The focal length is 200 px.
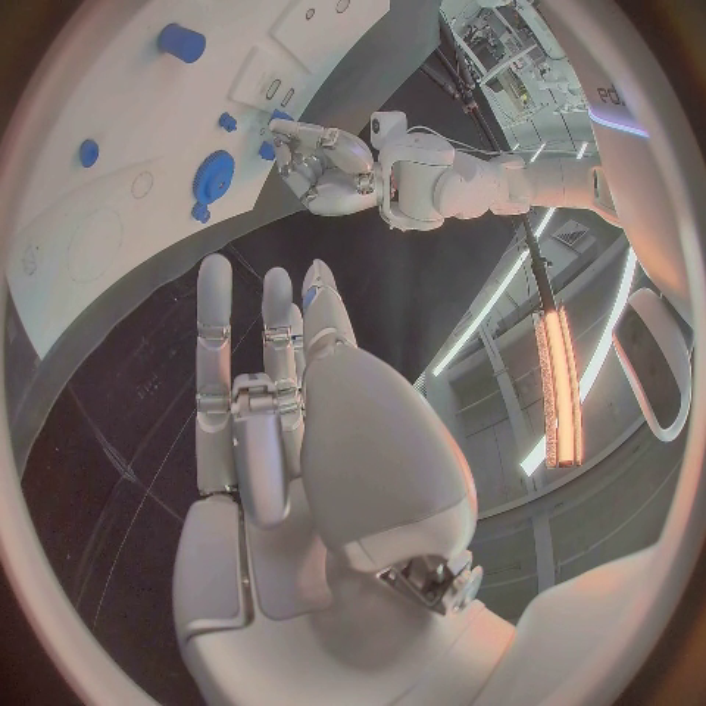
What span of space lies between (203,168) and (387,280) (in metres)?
1.114

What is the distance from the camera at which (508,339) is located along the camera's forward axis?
2.355 meters

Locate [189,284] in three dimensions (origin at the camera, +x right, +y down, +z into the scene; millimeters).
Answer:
(-685, -236, 683)

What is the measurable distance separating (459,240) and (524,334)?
221.2 centimetres

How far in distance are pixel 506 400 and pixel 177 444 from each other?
2.866m

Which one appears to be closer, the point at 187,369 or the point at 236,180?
the point at 236,180

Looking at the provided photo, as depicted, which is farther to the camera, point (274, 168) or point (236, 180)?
point (274, 168)

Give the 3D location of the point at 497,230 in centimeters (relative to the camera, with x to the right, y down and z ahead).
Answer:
(105.8, -68.0, 103.9)

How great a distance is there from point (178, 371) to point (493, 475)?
11.035 feet

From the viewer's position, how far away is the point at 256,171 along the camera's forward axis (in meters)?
0.264

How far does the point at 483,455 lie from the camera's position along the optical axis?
2.298 m

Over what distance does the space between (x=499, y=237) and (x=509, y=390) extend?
158.8 cm

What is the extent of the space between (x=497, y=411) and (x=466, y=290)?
77.83 inches

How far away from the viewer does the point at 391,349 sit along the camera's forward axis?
1375 mm

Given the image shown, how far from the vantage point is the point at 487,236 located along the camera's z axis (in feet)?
3.464

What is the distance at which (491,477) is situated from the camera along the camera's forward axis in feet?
6.917

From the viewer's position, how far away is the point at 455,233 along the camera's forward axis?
3.451ft

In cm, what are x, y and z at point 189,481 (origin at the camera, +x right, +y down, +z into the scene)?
(-55.0, 36.4, 50.5)

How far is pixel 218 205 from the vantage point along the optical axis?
0.782 ft

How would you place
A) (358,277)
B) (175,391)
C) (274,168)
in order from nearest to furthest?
(274,168), (175,391), (358,277)

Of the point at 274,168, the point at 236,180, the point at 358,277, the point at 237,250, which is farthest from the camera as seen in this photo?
the point at 358,277

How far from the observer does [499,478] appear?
202.9cm

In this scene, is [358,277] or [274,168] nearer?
[274,168]
